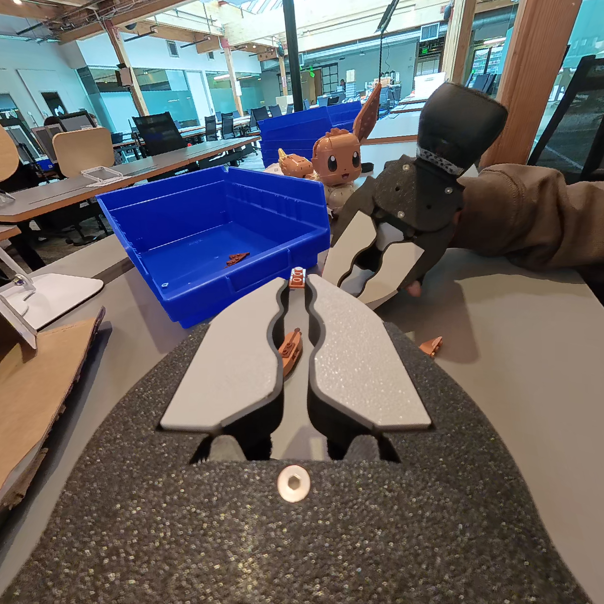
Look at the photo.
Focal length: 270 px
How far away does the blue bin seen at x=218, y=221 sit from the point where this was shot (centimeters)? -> 52.2 centimeters
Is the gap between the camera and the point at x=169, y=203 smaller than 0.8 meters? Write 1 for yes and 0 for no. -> 1
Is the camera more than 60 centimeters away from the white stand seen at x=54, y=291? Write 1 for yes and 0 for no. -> 0
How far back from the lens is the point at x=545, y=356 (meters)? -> 0.211 meters
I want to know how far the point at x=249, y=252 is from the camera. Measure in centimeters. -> 41.2 centimeters
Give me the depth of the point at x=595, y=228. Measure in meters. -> 0.258 meters
